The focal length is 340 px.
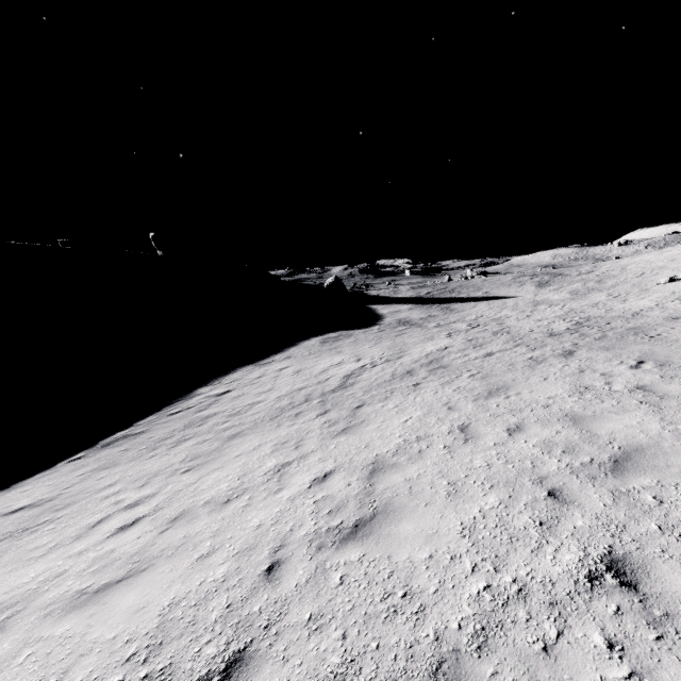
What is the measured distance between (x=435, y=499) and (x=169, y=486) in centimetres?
666

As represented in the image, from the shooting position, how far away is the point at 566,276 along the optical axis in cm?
4141

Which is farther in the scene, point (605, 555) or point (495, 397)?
point (495, 397)

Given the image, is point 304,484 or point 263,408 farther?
point 263,408

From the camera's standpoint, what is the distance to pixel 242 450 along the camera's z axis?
971cm

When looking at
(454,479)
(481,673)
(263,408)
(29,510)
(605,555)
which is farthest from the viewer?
(263,408)

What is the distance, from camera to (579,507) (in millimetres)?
4535

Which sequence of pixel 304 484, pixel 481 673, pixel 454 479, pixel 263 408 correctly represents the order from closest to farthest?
1. pixel 481 673
2. pixel 454 479
3. pixel 304 484
4. pixel 263 408

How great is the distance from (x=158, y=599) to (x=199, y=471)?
4304 mm

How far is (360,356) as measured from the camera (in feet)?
61.1

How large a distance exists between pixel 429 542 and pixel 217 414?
11196mm

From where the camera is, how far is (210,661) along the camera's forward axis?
147 inches

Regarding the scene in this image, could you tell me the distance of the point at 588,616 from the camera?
318cm

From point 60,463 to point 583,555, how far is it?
49.2 feet

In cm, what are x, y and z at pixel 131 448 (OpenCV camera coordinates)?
(-743, 384, 1209)

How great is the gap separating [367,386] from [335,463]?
18.0ft

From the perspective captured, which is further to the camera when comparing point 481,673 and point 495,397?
point 495,397

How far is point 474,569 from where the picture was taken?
400cm

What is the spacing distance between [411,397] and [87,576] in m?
8.37

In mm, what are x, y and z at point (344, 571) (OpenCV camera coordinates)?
(49, 3048, 4484)

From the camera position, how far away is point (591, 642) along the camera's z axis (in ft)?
9.77

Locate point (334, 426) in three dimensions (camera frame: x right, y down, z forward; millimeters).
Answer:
(-169, 2474, 9836)

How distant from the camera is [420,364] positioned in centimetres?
1443
